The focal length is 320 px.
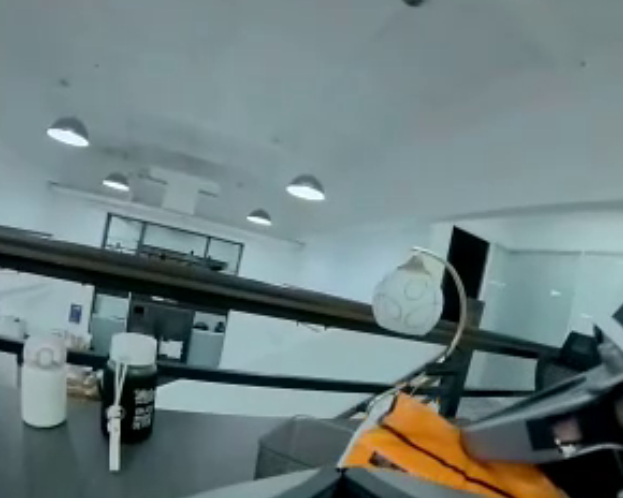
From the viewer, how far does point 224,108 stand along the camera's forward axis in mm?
4286

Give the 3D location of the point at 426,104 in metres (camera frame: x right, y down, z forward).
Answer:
(1.299, -1.740, 3.620)

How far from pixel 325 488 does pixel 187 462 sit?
430 millimetres

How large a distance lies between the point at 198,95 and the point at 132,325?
4614 millimetres

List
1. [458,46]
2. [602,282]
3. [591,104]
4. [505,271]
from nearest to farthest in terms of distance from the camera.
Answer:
1. [591,104]
2. [458,46]
3. [602,282]
4. [505,271]

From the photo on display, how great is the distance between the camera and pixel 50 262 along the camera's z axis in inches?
22.79

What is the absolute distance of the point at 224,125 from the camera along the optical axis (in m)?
4.61

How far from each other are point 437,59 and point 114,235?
240.61 inches

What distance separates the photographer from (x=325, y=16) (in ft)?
9.23

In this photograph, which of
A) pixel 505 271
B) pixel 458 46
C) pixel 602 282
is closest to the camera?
pixel 458 46

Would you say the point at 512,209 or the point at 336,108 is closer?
the point at 512,209

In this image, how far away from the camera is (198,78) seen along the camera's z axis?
3.80 metres

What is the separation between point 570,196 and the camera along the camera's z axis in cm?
213.4

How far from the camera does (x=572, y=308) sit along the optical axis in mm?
3359

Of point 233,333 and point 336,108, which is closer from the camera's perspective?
point 336,108

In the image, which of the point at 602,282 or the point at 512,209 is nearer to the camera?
the point at 512,209

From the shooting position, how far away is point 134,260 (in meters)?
0.65

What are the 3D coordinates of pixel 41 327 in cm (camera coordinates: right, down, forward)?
(-465.8, 113.1, 468.0)

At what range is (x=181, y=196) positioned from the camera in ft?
18.91

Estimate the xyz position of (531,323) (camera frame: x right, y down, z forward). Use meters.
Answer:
(3.041, 0.934, 3.807)

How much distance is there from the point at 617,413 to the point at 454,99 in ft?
13.30

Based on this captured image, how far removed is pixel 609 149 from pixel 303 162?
156.54 inches

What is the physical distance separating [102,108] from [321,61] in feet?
10.67
